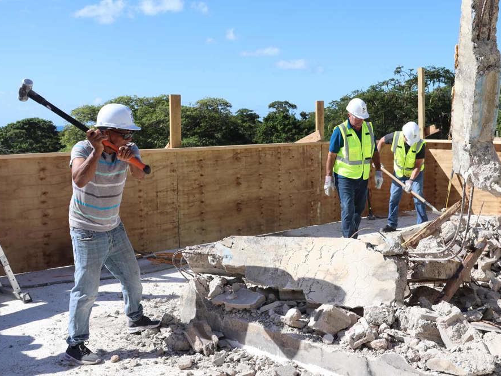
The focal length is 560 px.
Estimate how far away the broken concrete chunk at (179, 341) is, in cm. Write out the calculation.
Opposite edges: (164, 342), (189, 342)
Actual span ≈ 19.4 cm
Span in pixels = 189 − 164 = 25 px
Depth = focal length × actual span / span in pixels = 560 × 19.4 / 25 = 434.6 cm
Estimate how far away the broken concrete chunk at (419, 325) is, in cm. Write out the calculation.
Opposite edges: (397, 312), (441, 343)
Actual span ≈ 38.0 cm
Span in pixels = √((441 − 397)² + (343 − 312)²) = 54 px
Depth = focal length × actual span / span in pixels = 560 × 38.0 / 54 = 394.1 cm
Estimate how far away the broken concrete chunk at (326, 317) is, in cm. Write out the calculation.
Opposite edges: (307, 324), (352, 323)
Actual span ≈ 32.3 cm
Span in pixels = √((352 − 307)² + (324 − 323)²) = 45 px
Depth = focal length × actual span / span in pixels = 560 × 32.3 / 45 = 402.0 cm
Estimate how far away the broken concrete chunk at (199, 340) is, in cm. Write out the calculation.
Opposite edges: (189, 322), (213, 353)
Actual span ≈ 31.1 cm
Span in pixels = √((213 − 189)² + (353 − 322)²) = 39 px
Depth = focal length × actual span / span in pixels = 560 × 31.1 / 39 = 446.6 cm
